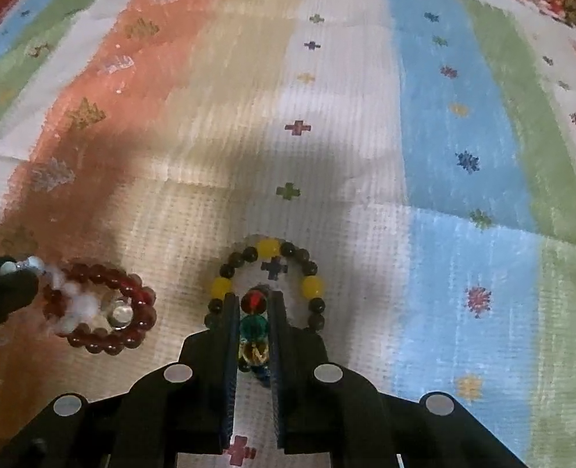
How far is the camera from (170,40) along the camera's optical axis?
1.028ft

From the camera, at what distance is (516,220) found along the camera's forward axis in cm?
24.1

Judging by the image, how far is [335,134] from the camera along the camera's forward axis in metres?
0.266

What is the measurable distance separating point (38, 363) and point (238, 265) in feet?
0.501

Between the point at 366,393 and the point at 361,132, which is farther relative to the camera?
the point at 361,132

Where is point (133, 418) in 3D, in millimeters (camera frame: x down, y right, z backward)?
(38, -31, -62)

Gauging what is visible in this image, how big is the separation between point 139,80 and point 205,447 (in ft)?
1.034

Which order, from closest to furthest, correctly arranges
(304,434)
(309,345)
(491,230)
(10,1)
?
(304,434), (309,345), (491,230), (10,1)

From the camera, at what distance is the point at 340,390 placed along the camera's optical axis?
74mm

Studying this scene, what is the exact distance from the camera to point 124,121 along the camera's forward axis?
10.55 inches

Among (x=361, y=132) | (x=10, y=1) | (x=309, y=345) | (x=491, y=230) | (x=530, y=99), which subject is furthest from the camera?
(x=10, y=1)

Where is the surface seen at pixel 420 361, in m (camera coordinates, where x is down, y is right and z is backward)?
(0.078, 0.082, -0.198)

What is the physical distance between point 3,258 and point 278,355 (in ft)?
0.435

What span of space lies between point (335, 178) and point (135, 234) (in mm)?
144

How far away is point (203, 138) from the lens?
26.2cm

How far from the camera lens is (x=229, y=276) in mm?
218

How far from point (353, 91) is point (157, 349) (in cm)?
25.2

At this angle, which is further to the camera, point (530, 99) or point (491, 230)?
point (530, 99)

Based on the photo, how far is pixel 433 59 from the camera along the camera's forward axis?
31.8cm

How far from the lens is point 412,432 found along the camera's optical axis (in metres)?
0.065

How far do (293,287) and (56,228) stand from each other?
0.581 ft

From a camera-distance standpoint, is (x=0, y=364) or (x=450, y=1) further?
(x=450, y=1)

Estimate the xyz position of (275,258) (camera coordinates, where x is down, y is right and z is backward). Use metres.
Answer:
(0.016, -0.008, -0.224)
